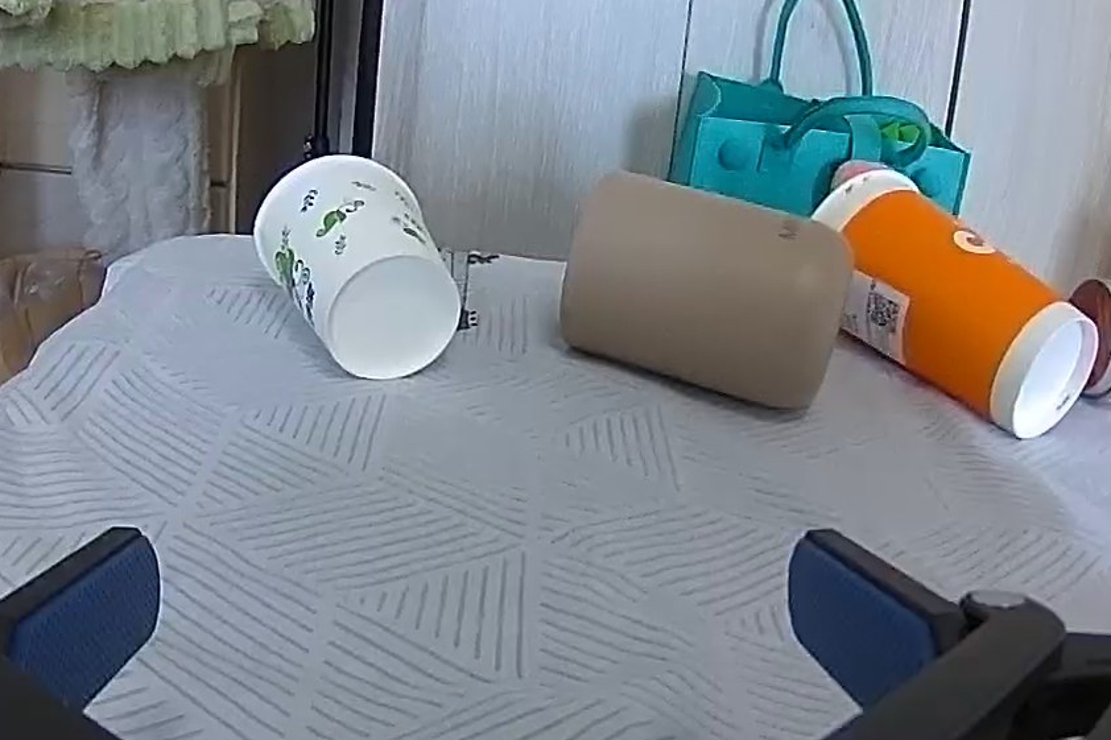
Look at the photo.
### If the tan cup @ (x=718, y=294) is struck on the side facing toward the orange cup @ (x=938, y=300), which way does it get knocked from the camera's view, right or left? Return JSON.
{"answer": "left"}

### If the arm swaps the places of the tan cup @ (x=718, y=294) and the orange cup @ (x=938, y=300), which way does the tan cup @ (x=718, y=294) travel in the image, right or left? Return JSON.
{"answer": "right"}

### Which side should I shove the teal bag @ (x=763, y=145) from, left or right, so it slides out of the frame across the closer side edge? Return JSON.
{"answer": "left"}

